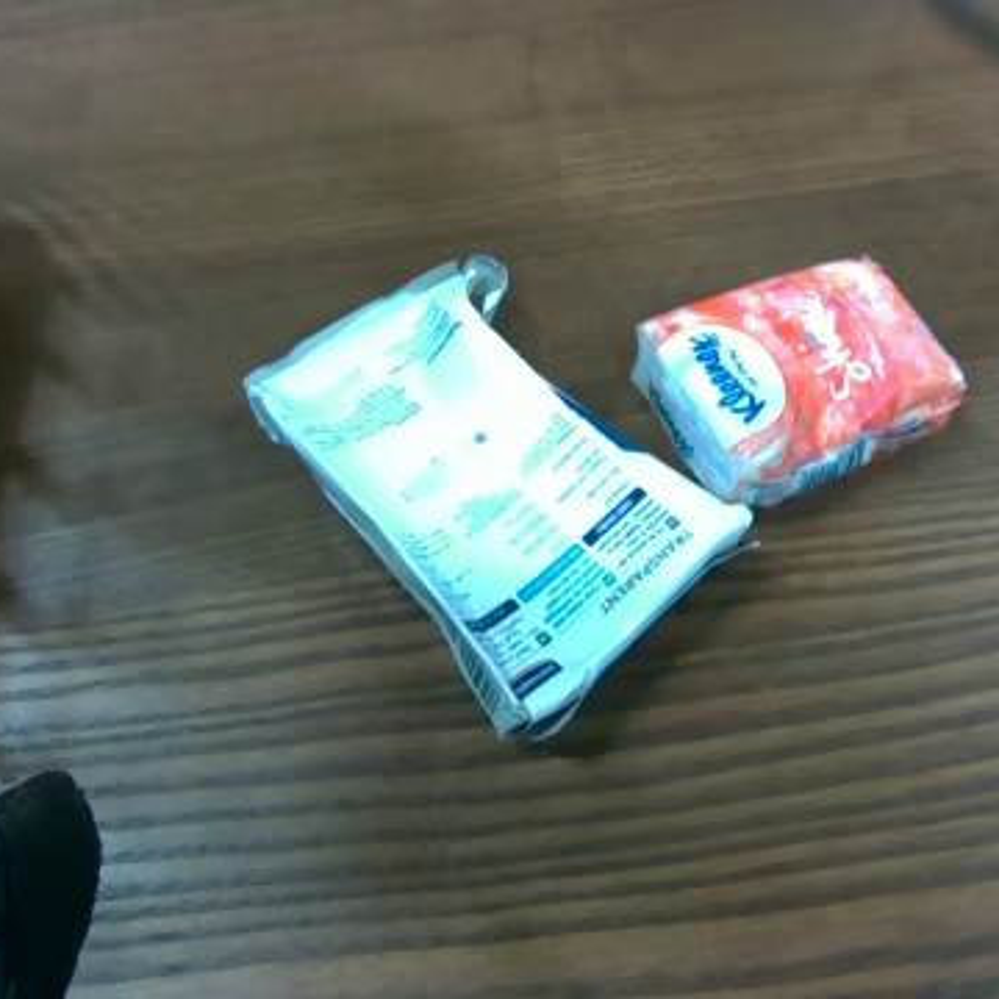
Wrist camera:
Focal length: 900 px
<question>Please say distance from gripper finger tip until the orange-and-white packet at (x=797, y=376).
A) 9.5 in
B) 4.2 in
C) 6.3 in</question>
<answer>C</answer>
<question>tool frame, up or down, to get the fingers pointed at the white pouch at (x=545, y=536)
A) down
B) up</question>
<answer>A</answer>
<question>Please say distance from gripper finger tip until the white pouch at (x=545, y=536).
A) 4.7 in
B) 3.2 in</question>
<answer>A</answer>
